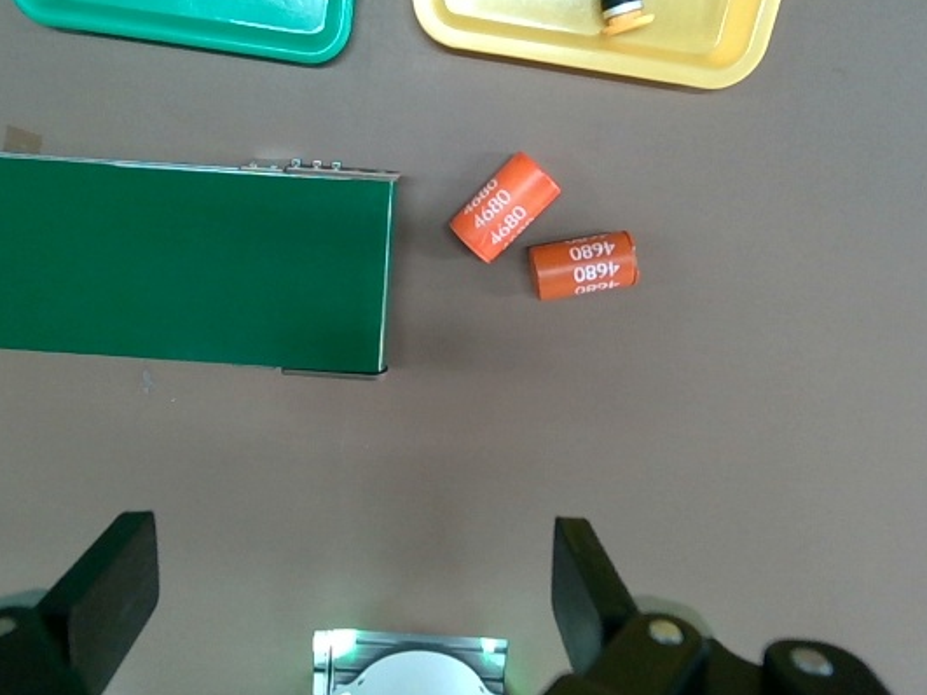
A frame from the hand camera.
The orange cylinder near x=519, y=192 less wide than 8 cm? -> yes
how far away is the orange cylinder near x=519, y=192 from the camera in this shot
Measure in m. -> ~0.52 m
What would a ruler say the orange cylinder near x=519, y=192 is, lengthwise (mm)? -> ~81 mm
